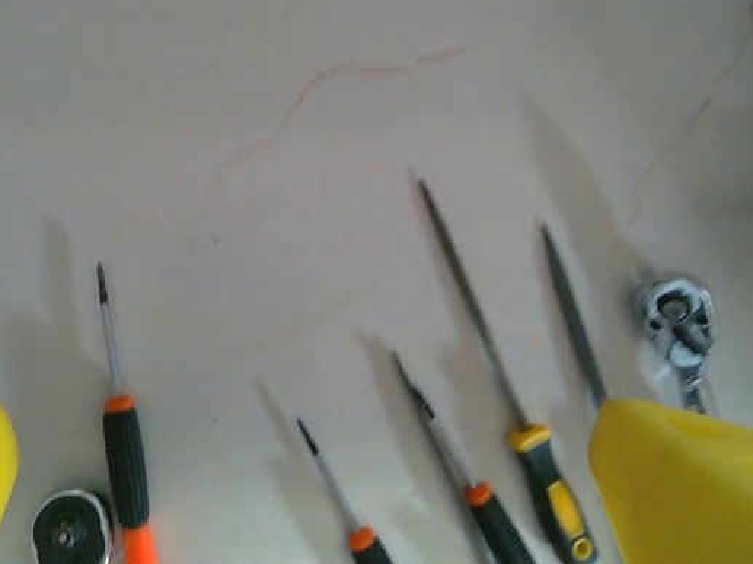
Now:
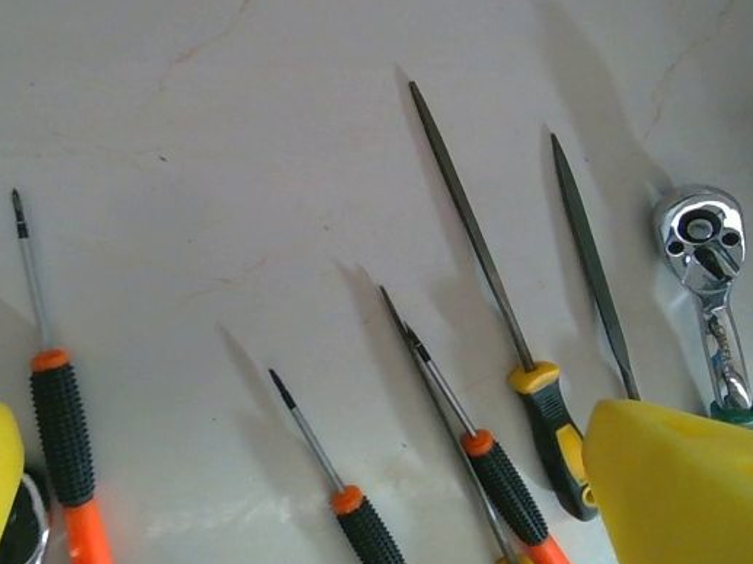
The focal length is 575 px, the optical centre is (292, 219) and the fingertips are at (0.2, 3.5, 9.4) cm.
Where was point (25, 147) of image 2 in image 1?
[109, 229]
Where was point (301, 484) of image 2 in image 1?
[322, 524]
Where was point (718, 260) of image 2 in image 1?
[693, 337]
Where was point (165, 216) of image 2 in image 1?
[216, 287]
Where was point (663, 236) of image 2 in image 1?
[644, 316]
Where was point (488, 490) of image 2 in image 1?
[488, 537]
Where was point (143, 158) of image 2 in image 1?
[200, 239]
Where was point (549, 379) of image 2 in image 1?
[541, 439]
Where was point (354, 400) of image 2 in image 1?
[370, 451]
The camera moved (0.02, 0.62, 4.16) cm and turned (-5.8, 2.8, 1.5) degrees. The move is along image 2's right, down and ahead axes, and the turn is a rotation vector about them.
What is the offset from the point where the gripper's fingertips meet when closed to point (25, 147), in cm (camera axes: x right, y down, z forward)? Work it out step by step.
In image 1: (109, 229)
Lens distortion: small
With the camera's turn undone = (109, 229) rotated by (5.8, -2.8, -1.5) degrees = (76, 176)
Parallax in x = 76 - 25 = 51 px
Pixels from centre = 76 - 292 = -216 px
Depth = (focal length * move right - pixels from centre * move ahead) / parallax = (575 * 0.02 - (-216) * 4.16) / 51 = (11.5 - (-898.56)) / 51 = 910.06 / 51 = 17.8 cm
Right of the camera = (x - centre x) * depth / focal length = (25 - 292) * 17.8 / 575 = -8.3 cm
Down from the camera = (y - centre y) * depth / focal length = (147 - 219) * 17.8 / 575 = -2.2 cm
From the fingertips = (right, down, depth) - fingertips = (-8.3, -2.2, 17.8) - (0.2, 3.5, 9.4) = (-8.5, -5.7, 8.4) cm
If I closed now, would that point be between the fingertips? no
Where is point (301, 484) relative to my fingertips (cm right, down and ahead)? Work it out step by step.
In image 1: (322, 524)
Lens distortion: small
With the camera's turn undone = (322, 524) rotated by (5.8, -2.8, -1.5) degrees = (300, 452)
Parallax in y = 452 - 484 = -32 px
Pixels from centre = 452 - 219 = 233 px
Depth = (focal length * move down - pixels from centre * move ahead) / parallax = (575 * 0.62 - 233 * 4.16) / (-32) = (356.5 - 969.28) / (-32) = -612.78 / (-32) = 19.1 cm
Right of the camera = (x - centre x) * depth / focal length = (301 - 292) * 19.1 / 575 = 0.3 cm
Down from the camera = (y - centre y) * depth / focal length = (484 - 219) * 19.1 / 575 = 8.8 cm
From the fingertips = (right, down, depth) - fingertips = (0.3, 8.8, 19.1) - (0.2, 3.5, 9.4) = (0.1, 5.3, 9.7) cm
If I closed now, would that point be between the fingertips? no
